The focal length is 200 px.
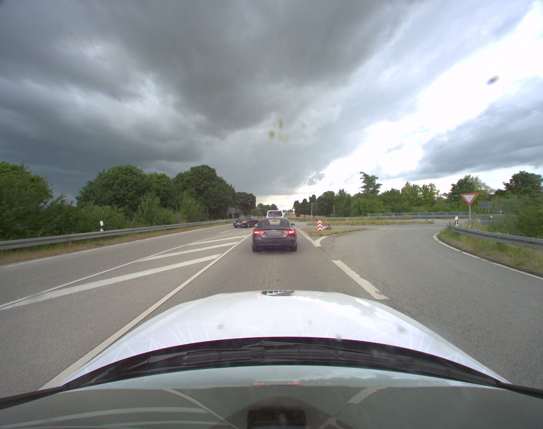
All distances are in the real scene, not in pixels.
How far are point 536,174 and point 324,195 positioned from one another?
143 feet

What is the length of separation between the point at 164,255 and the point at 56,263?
327 centimetres

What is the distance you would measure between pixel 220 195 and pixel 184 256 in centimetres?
3251

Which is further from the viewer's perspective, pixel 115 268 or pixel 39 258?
pixel 39 258

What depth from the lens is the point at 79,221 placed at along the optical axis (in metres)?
11.6

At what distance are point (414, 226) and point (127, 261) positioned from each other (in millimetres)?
26849

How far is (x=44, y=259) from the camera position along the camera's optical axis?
24.6 feet

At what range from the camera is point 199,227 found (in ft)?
77.9

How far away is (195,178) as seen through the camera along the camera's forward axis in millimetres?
39926

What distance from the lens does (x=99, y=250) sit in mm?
9221

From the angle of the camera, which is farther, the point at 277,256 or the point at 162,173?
the point at 162,173

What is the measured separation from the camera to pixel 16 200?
29.2 feet

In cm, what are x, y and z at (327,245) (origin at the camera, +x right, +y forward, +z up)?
(248, 969, -150)

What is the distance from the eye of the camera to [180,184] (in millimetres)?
42210

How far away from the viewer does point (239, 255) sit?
7738mm

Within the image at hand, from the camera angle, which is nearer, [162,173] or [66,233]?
[66,233]

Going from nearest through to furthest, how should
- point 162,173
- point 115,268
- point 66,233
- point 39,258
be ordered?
point 115,268 < point 39,258 < point 66,233 < point 162,173

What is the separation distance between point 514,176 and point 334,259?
2188 inches

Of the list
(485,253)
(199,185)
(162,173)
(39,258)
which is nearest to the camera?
(485,253)

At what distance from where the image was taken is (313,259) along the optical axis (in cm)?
682

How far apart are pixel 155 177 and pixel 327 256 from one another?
46.0 m

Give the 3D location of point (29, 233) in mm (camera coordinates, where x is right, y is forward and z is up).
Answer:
(-10487, 8681, -870)

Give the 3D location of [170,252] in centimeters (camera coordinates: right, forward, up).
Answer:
(-444, 858, -162)
